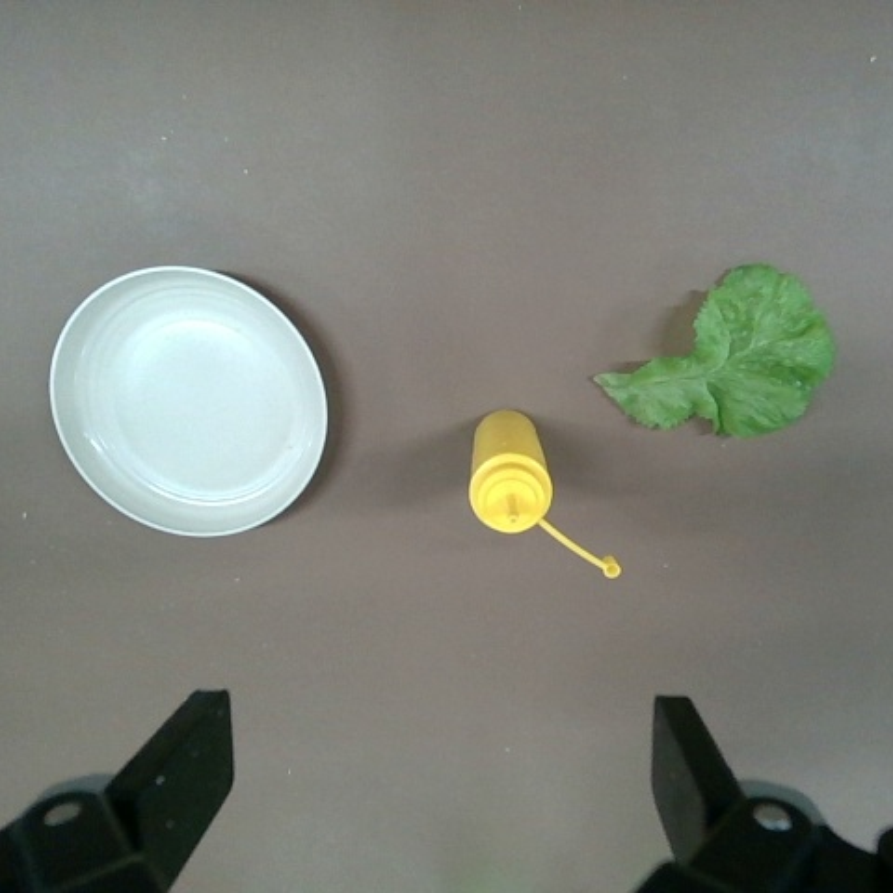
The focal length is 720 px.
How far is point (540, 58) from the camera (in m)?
0.478
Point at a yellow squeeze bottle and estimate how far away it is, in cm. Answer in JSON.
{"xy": [510, 469], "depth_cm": 40.5}
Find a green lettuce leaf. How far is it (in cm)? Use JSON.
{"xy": [735, 356], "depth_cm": 52.1}
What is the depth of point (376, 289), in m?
0.518
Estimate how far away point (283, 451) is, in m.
0.539
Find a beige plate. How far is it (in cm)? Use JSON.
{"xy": [190, 400], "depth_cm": 53.3}
